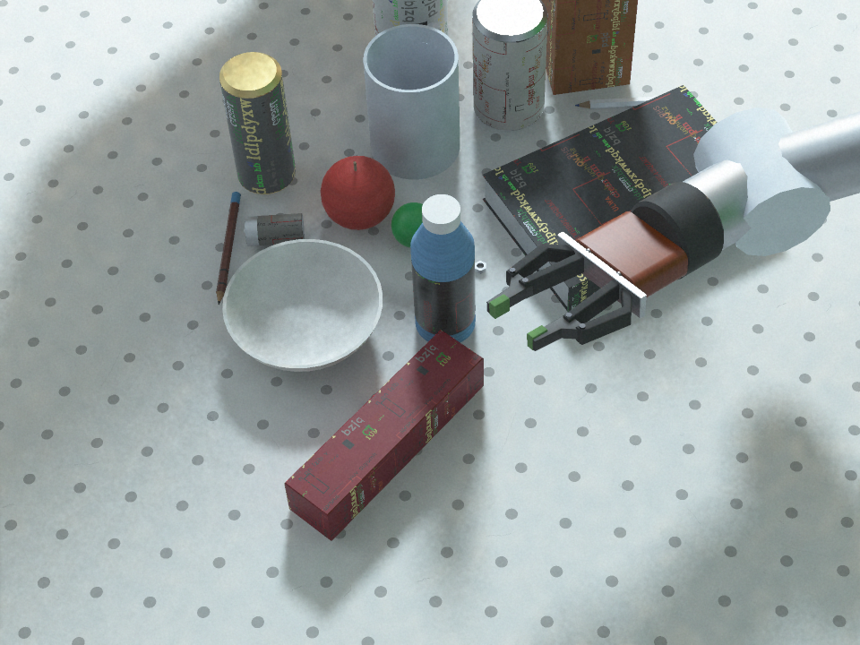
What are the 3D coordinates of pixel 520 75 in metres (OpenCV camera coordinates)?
(0.081, -0.219, 1.499)

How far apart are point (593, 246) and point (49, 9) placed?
0.69 meters

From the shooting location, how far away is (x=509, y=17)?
1475mm

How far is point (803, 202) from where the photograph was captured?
129.4cm

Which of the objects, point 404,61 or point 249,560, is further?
point 404,61

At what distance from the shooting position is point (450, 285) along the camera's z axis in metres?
1.35

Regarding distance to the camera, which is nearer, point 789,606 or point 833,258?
point 789,606

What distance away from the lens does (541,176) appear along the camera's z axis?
58.37 inches

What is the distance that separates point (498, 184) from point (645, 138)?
14.1 cm

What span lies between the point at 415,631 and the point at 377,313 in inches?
10.75

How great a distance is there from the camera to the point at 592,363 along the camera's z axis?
1.41 meters

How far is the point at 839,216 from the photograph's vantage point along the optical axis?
1491 mm

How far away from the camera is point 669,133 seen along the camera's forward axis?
1508 mm

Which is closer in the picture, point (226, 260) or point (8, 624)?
point (8, 624)

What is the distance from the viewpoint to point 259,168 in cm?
149.1

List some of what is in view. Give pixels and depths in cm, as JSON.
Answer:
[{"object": "can", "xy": [258, 122], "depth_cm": 144.3}, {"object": "pencil", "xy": [227, 245], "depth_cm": 148.2}]

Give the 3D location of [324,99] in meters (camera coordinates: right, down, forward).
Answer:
(-0.099, -0.209, 1.591)

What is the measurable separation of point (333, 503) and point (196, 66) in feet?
1.73
